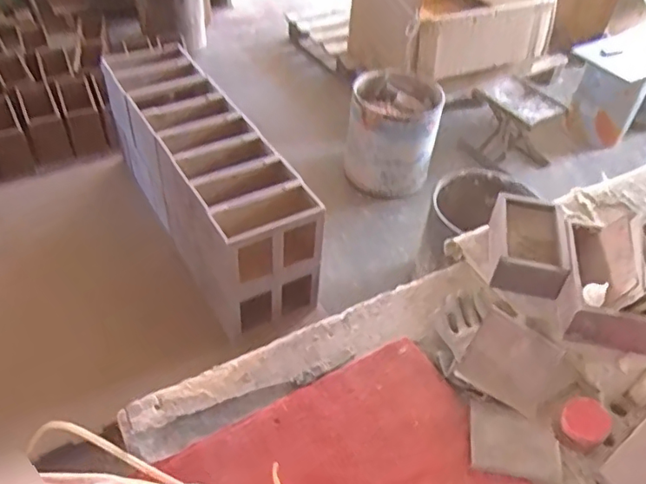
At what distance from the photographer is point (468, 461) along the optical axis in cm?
73.0

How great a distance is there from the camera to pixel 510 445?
738mm

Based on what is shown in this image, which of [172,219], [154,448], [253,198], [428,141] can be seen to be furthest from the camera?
[428,141]

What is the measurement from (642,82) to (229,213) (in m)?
2.045

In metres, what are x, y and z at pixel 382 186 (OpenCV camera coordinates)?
(0.241, -0.227, 2.308)

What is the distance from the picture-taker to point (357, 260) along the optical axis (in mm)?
2029

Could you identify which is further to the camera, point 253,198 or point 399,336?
point 253,198

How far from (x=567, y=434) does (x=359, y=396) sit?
284 mm

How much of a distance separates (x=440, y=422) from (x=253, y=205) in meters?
0.828

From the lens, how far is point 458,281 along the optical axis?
98.9 centimetres

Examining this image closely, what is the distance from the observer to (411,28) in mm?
2379

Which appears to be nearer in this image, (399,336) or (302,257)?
(399,336)

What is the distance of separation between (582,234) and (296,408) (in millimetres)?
526

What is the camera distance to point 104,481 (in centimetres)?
38.4

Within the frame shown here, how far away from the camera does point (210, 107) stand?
1777mm

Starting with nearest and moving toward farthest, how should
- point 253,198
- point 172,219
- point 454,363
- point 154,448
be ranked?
point 154,448, point 454,363, point 253,198, point 172,219

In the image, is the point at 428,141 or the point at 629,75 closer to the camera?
the point at 428,141

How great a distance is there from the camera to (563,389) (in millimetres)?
817

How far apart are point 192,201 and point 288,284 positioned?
0.390 meters

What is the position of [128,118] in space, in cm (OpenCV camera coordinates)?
(-61.7, -39.1, 179.5)

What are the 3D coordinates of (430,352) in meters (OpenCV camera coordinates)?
(0.159, 0.164, 0.843)

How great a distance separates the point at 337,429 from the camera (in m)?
0.754

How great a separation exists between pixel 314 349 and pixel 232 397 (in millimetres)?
142
